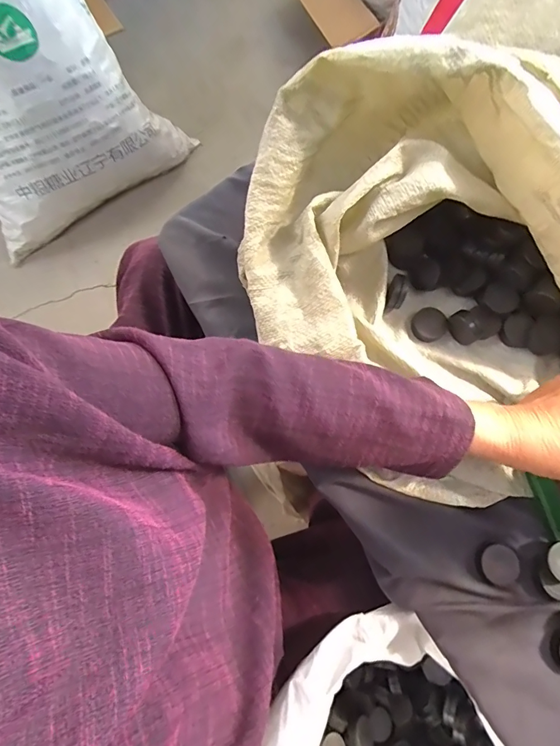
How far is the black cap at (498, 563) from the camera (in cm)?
35.8
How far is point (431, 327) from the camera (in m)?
0.406
